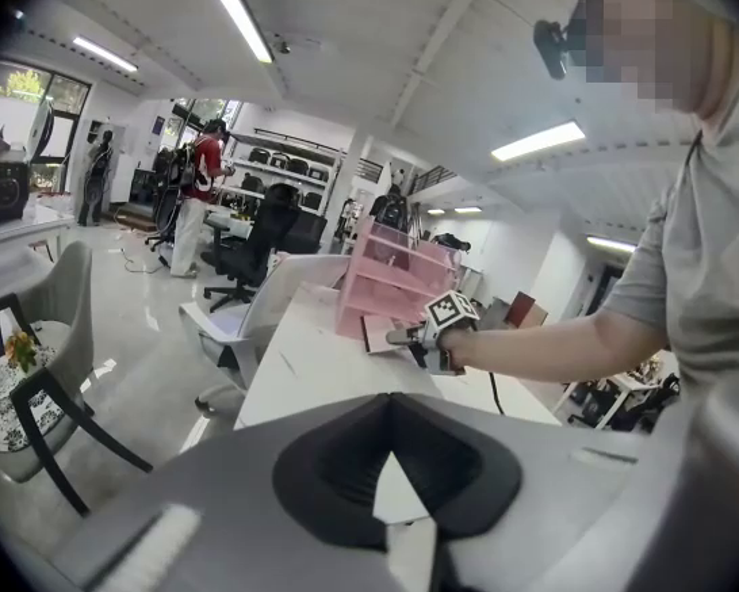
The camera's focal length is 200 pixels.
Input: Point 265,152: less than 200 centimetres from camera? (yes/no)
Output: no
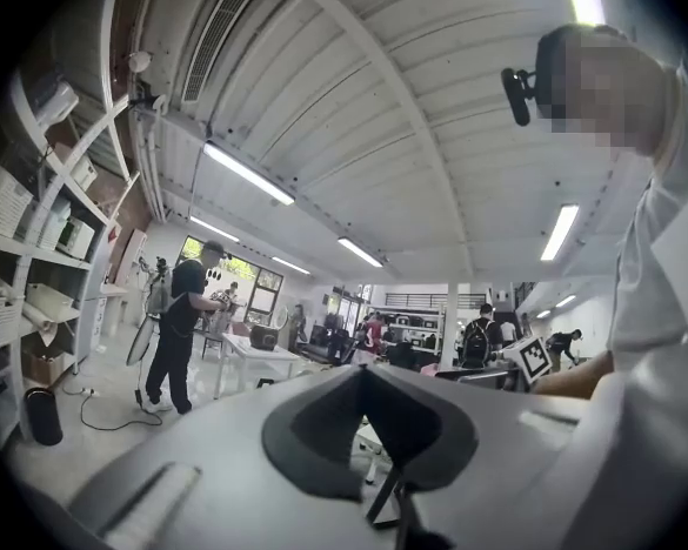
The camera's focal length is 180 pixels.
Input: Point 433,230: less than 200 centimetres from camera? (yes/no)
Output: no
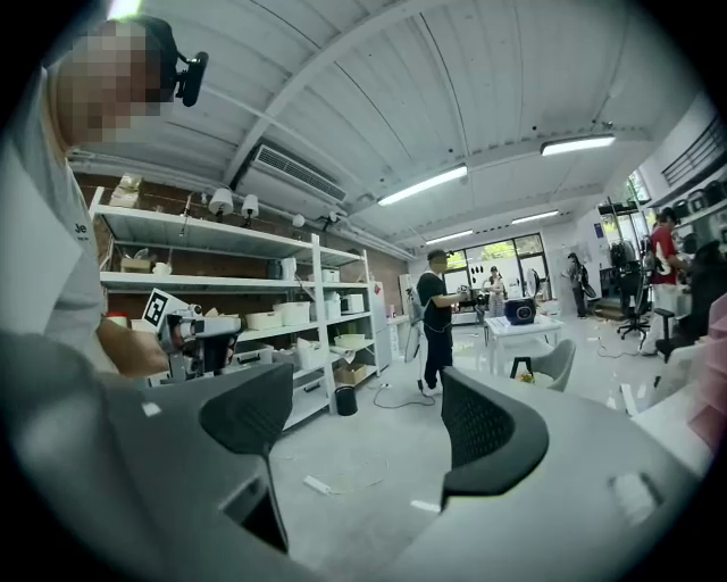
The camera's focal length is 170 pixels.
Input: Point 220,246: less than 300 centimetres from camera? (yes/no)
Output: yes
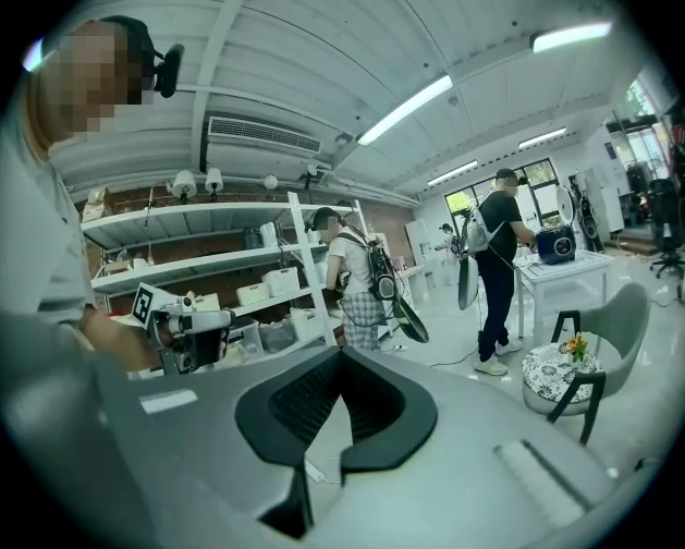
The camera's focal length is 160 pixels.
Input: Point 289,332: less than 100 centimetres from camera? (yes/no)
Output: no
